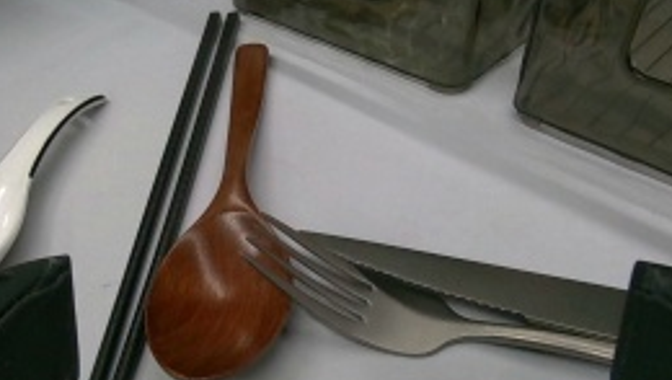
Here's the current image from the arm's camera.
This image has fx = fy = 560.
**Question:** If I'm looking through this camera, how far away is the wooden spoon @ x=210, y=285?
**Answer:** I'd say 157 millimeters.

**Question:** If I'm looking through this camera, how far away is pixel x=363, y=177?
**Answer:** I'd say 209 millimeters.

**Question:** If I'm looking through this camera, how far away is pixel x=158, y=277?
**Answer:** I'd say 162 millimeters.

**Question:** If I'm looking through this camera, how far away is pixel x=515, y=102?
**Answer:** I'd say 225 millimeters.

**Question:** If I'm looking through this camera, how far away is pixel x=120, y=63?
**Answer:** I'd say 285 millimeters.

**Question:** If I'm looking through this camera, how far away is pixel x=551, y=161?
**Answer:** I'd say 209 millimeters.

